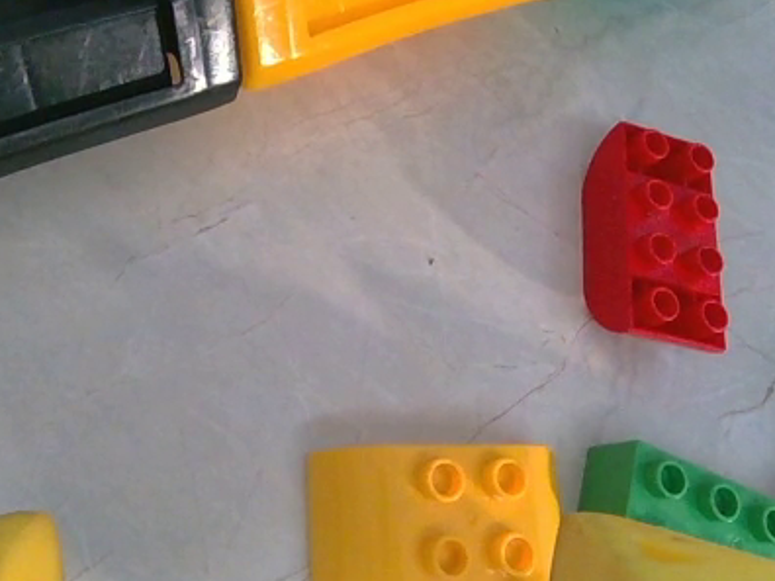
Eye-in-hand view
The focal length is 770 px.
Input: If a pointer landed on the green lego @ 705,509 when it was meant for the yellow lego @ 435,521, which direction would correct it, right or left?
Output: left
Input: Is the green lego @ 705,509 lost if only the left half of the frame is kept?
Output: yes
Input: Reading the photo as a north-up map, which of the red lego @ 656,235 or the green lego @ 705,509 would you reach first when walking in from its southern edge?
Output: the green lego
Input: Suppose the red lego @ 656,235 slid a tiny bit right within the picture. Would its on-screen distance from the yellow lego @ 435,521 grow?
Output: yes
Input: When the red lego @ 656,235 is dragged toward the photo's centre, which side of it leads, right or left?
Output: left
